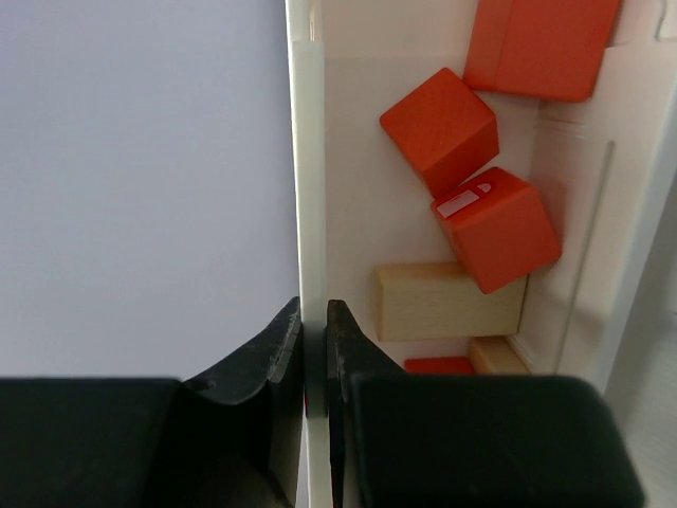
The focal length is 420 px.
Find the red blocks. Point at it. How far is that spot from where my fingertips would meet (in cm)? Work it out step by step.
Where the fingertips would meet: at (319, 307), depth ≈ 14.9 cm
Red blocks: at (465, 175), depth ≈ 16.7 cm
Forward = object depth − fingertip depth = 16.7 − 14.9 = 1.8 cm
Right of the fingertips ≈ 5.9 cm
Down from the fingertips ≈ -5.2 cm
Straight-line distance = √(forward² + right² + down²) = √(1.8² + 5.9² + (-5.2)²) = 8.1 cm
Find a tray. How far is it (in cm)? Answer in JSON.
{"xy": [308, 159], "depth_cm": 10.7}
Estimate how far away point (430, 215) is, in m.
0.179
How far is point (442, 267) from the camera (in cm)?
18.2
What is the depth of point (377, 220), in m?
0.176
